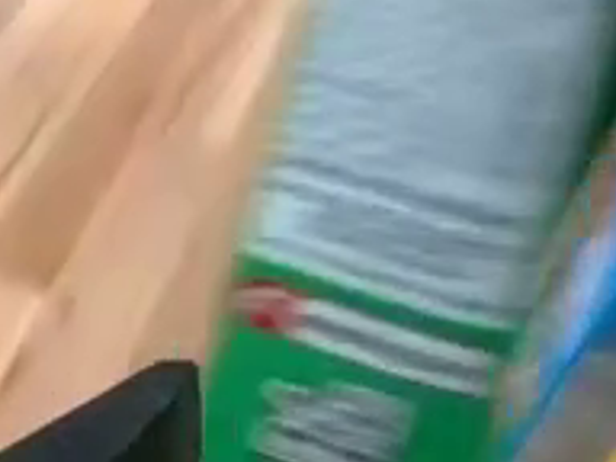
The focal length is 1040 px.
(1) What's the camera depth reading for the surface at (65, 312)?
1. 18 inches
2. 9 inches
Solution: 1
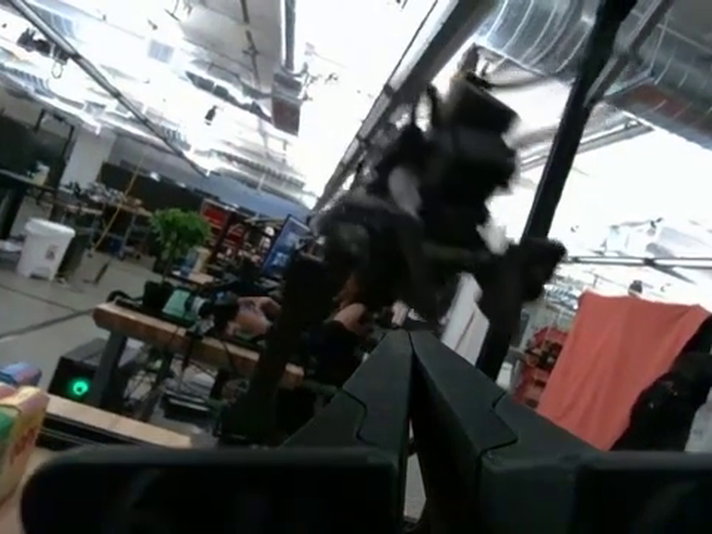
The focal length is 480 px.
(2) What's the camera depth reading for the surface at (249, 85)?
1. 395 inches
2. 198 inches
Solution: 2
